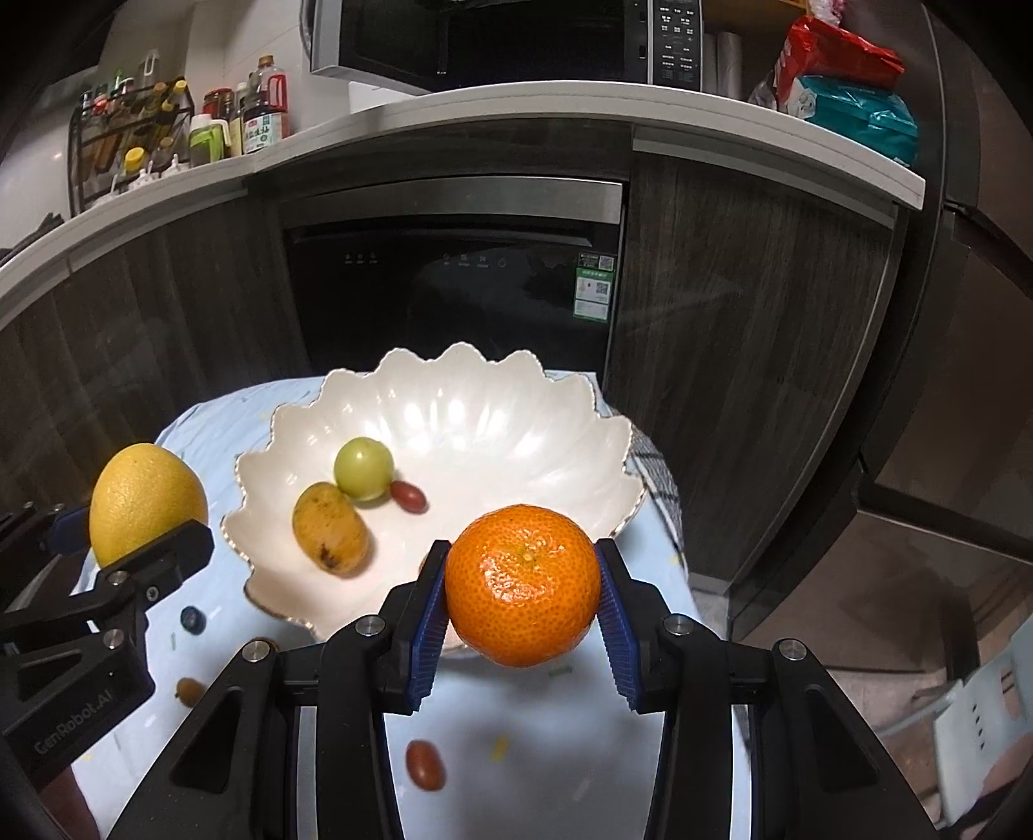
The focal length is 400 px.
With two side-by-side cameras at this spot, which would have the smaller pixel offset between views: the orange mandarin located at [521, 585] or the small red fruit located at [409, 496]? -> the small red fruit
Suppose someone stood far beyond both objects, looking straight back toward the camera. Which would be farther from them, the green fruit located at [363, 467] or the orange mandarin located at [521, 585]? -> the orange mandarin
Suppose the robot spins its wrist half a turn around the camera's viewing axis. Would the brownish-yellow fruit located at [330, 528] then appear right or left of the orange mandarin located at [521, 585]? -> right
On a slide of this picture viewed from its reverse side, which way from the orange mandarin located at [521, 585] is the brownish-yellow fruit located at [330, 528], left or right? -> right
